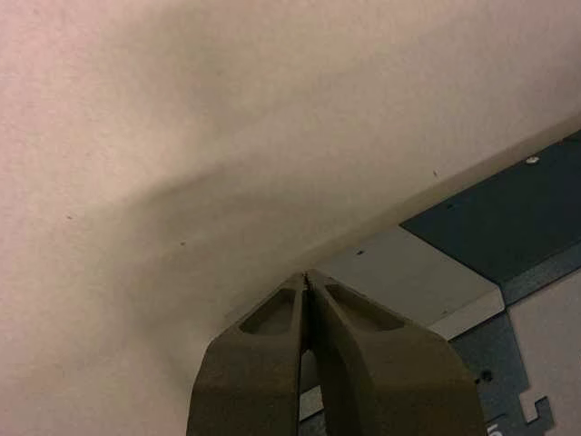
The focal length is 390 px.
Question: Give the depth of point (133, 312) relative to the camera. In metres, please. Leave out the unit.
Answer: 0.193

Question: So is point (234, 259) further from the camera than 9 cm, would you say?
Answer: Yes.

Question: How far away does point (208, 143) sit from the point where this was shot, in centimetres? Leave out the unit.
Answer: 18.0

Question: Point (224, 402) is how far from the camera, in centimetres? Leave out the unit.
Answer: 6.8

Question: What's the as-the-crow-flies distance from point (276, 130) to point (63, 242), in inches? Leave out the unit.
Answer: 4.4

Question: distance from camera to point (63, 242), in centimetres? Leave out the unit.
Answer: 17.8

